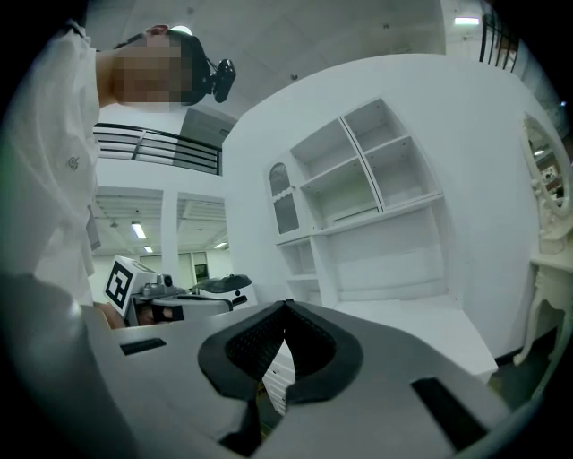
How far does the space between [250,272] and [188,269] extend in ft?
17.87

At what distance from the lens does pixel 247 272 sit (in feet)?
5.36

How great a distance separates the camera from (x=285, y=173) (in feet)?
2.96

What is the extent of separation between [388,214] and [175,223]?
87.45 inches

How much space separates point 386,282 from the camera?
692 mm

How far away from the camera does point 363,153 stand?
1.889 ft

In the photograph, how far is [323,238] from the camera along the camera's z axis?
0.90m

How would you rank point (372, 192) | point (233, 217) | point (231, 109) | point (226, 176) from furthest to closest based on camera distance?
point (231, 109) > point (226, 176) > point (233, 217) > point (372, 192)

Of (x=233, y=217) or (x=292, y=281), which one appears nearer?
(x=292, y=281)

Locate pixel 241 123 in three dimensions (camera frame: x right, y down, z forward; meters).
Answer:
(-0.790, -1.872, 1.941)

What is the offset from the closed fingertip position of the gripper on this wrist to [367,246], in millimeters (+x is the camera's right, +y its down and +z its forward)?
(518, 45, 675)

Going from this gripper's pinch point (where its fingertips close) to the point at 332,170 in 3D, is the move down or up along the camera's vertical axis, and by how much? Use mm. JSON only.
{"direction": "up", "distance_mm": 386}

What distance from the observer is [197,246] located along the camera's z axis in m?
4.79

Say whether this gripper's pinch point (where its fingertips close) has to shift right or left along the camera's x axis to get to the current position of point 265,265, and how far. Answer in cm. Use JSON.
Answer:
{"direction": "left", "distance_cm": 21.7}

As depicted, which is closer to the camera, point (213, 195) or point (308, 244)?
point (308, 244)

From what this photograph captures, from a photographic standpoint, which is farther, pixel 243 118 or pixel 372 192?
pixel 243 118

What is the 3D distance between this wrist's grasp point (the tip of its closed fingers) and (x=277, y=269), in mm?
1224

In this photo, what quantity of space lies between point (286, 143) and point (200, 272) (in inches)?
242.71

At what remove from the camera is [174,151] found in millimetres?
1895

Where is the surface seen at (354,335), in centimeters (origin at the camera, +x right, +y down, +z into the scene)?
(3.6, 5.6, 5.7)

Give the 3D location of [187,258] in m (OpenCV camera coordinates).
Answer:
(-4.433, 1.254, 5.234)

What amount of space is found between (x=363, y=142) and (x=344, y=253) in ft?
2.56

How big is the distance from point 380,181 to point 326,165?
0.41m

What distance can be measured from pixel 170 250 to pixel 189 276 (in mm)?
4973

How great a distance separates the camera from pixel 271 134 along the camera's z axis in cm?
137.4

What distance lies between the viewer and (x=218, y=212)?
290.1 centimetres

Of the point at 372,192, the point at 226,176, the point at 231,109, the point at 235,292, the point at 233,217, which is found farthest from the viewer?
the point at 231,109
